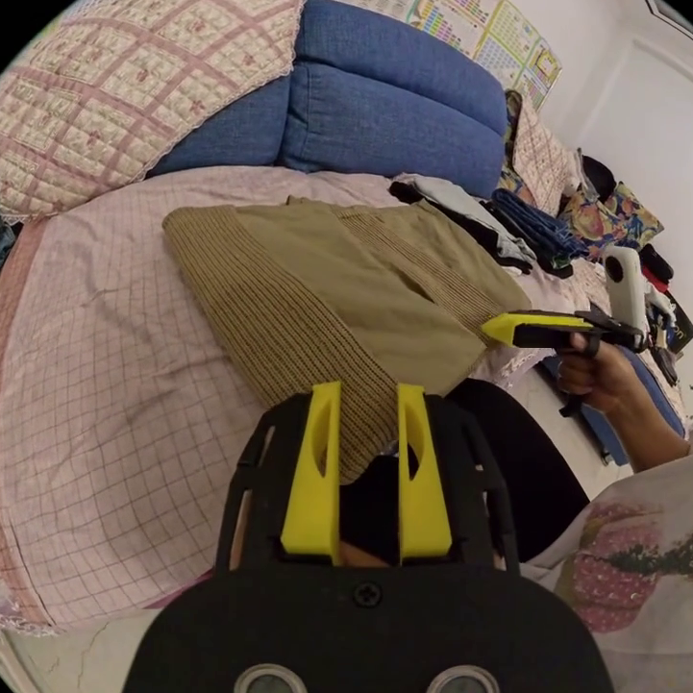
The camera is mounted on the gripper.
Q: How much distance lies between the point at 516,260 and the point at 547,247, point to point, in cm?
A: Straight line: 42 cm.
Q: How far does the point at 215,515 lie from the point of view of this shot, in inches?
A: About 11 in from the camera.
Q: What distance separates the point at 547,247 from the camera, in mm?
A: It's roughly 1189 mm from the lens.
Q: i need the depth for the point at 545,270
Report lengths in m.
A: Looks like 1.16 m.
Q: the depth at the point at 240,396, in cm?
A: It's about 38 cm away.
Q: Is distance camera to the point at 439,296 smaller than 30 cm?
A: no
